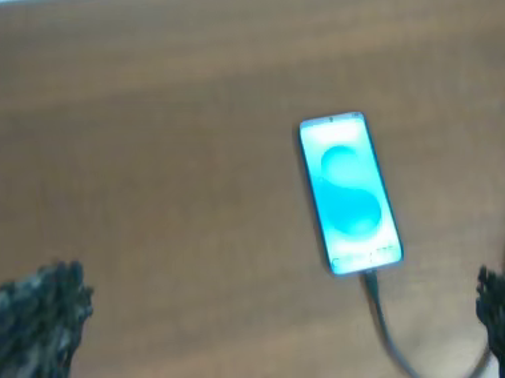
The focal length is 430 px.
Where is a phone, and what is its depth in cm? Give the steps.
Pixel: (364, 246)
Edge pixels: (333, 116), (368, 268)
Size in the image = √((368 - 333)² + (268 - 116)²) = 156 px
Actual size ≈ 16.5 cm
Distance = focal length · actual size / size in the image = 430 · 16.5 / 156 = 45.5 cm
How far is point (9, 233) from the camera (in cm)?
41.8
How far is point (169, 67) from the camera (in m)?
0.495
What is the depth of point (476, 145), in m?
0.486
